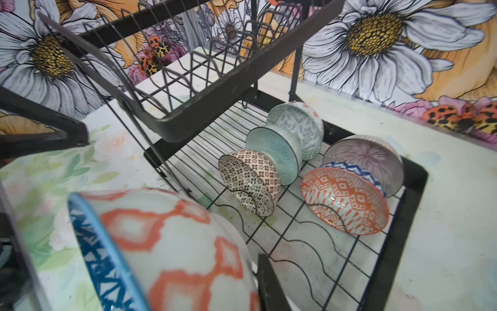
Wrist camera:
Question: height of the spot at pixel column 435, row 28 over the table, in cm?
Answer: 15.3 cm

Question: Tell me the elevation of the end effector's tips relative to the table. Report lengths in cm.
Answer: 21.1 cm

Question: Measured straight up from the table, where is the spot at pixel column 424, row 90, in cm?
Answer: 4.8 cm

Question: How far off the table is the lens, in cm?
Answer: 31.7 cm

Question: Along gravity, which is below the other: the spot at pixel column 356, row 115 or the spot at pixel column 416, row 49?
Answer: The spot at pixel column 356, row 115

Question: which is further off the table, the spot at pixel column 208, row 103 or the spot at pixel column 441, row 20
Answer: The spot at pixel column 208, row 103

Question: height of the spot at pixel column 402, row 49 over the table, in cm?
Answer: 11.2 cm

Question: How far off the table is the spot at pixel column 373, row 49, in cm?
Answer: 10.0 cm

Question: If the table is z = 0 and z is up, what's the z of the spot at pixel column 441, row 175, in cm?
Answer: 0.0 cm

